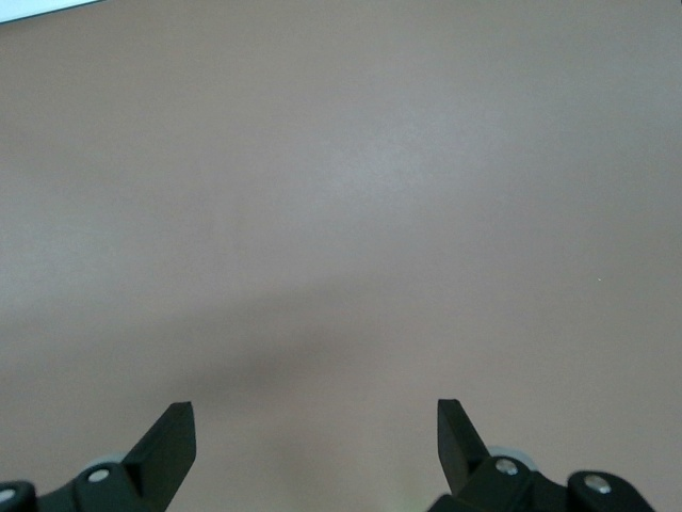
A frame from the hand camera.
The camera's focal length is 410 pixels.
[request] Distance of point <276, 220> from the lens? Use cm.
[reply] 62.0 cm
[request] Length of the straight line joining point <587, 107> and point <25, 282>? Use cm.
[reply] 89.2 cm
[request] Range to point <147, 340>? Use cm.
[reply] 64.1 cm
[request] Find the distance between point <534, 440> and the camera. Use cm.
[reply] 65.2 cm
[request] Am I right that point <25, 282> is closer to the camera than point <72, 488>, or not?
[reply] no
